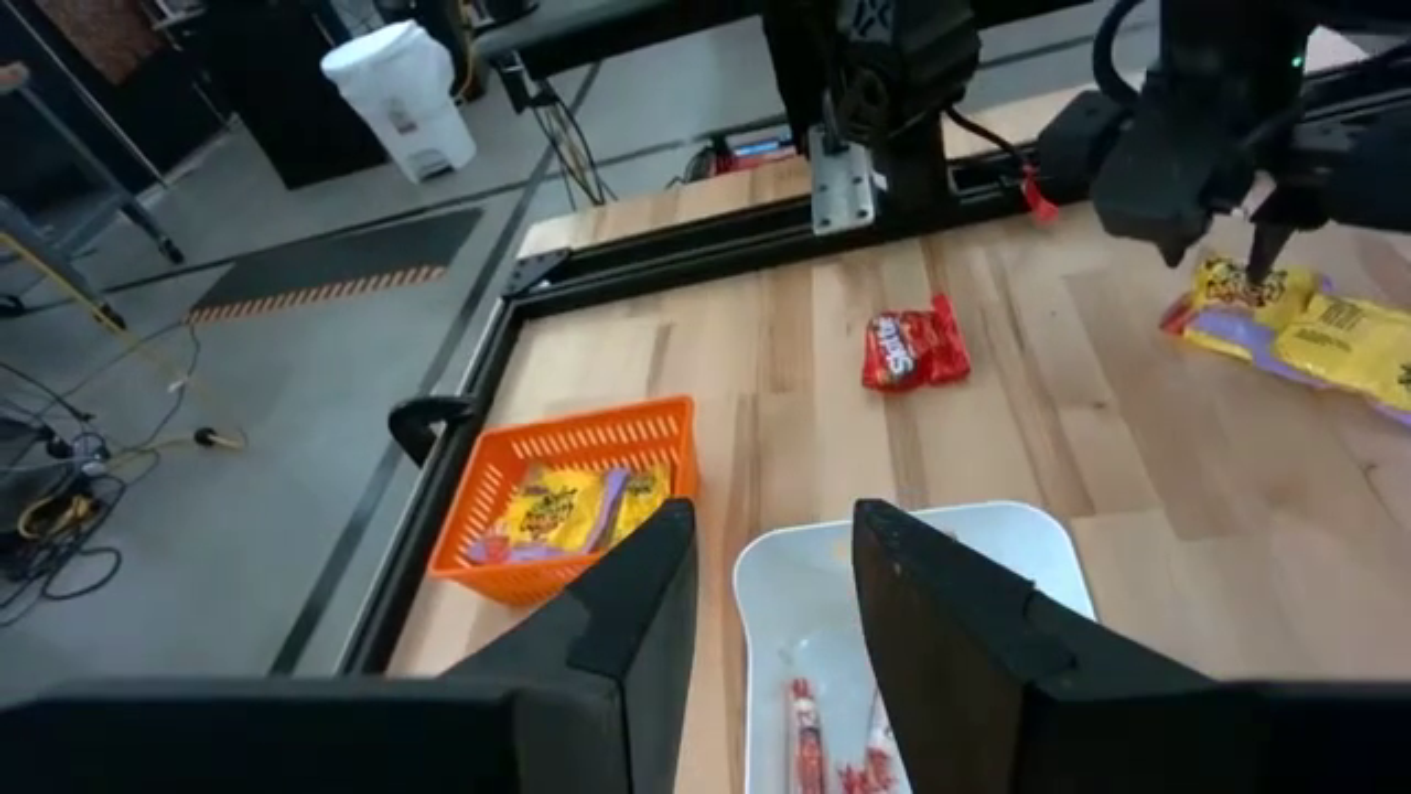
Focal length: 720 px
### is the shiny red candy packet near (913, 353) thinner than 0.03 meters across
no

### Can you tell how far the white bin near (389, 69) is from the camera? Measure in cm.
around 312.3 centimeters

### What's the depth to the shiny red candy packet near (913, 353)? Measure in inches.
around 18.1 inches

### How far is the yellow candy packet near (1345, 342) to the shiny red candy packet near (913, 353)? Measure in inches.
around 8.8 inches

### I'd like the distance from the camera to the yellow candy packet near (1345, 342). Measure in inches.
around 14.7 inches

